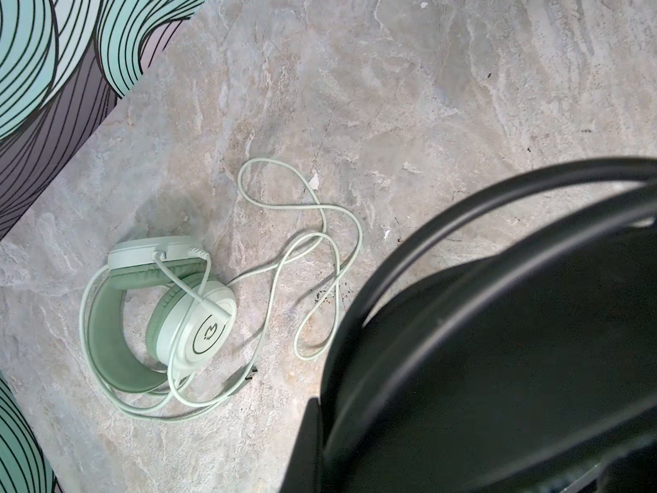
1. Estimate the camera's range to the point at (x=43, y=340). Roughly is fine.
Somewhere near 42 cm.
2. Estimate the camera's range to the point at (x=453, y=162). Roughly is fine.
Somewhere near 33 cm.
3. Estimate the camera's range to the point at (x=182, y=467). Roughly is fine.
Somewhere near 37 cm.
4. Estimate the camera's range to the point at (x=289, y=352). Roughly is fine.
Somewhere near 35 cm.
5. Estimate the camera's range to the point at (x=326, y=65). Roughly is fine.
Somewhere near 37 cm.
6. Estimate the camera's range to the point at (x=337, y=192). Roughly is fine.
Somewhere near 36 cm.
